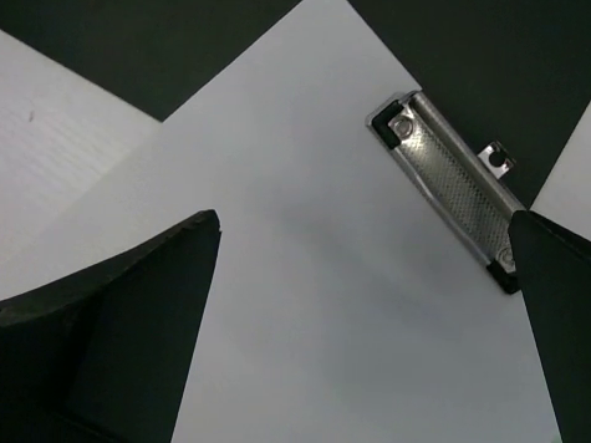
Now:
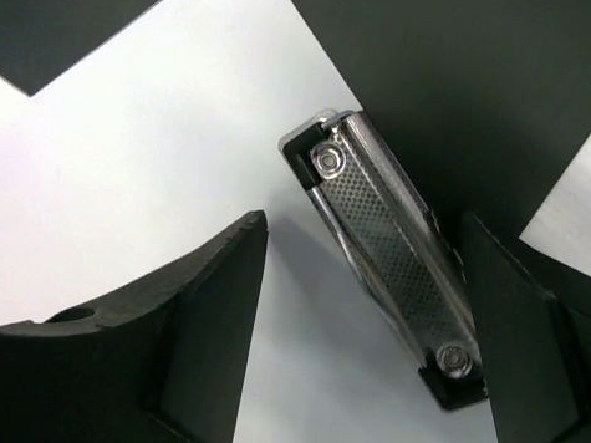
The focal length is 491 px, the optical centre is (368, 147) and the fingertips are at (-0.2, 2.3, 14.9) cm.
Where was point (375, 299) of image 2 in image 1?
[444, 220]
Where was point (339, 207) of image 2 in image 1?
[414, 159]
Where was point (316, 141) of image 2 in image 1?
[394, 114]
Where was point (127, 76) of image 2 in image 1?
[240, 92]
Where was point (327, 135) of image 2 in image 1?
[401, 109]
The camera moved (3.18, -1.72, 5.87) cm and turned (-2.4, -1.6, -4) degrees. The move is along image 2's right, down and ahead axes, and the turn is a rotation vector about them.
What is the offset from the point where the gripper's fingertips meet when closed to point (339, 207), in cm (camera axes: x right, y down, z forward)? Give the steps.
In image 1: (414, 159)
Lens distortion: small
With the camera's turn undone = (414, 159) rotated by (2.4, 1.6, 4) degrees = (428, 142)
Disparity in x = 428 - 339 = 89 px
Pixels from centre = 428 - 368 = 60 px
Depth = (focal length × move right - pixels from centre × move ahead) / disparity = (491 × 3.18 - 60 × 5.87) / 89 = (1561.38 - 352.2) / 89 = 1209.18 / 89 = 13.6 cm
Right of the camera = (x - centre x) × depth / focal length = (339 - 368) × 13.6 / 491 = -0.8 cm
Down from the camera = (y - centre y) × depth / focal length = (207 - 147) × 13.6 / 491 = 1.7 cm
From the fingertips = (right, down, depth) - fingertips = (-0.8, 1.7, 13.6) - (-0.2, 2.3, 14.9) = (-0.6, -0.6, -1.3) cm
Between the fingers? maybe
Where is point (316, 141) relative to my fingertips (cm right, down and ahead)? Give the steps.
In image 1: (394, 114)
Lens distortion: small
With the camera's turn undone = (394, 114) rotated by (2.4, 1.6, 4) degrees = (411, 96)
Disparity in x = 411 - 316 = 95 px
Pixels from centre = 411 - 368 = 43 px
Depth = (focal length × move right - pixels from centre × move ahead) / disparity = (491 × 3.18 - 43 × 5.87) / 95 = (1561.38 - 252.41) / 95 = 1308.97 / 95 = 13.8 cm
Right of the camera = (x - centre x) × depth / focal length = (316 - 368) × 13.8 / 491 = -1.5 cm
Down from the camera = (y - centre y) × depth / focal length = (141 - 147) × 13.8 / 491 = -0.2 cm
From the fingertips = (right, down, depth) - fingertips = (-1.5, -0.2, 13.8) - (-0.2, 2.3, 14.9) = (-1.3, -2.5, -1.1) cm
Between the fingers? no
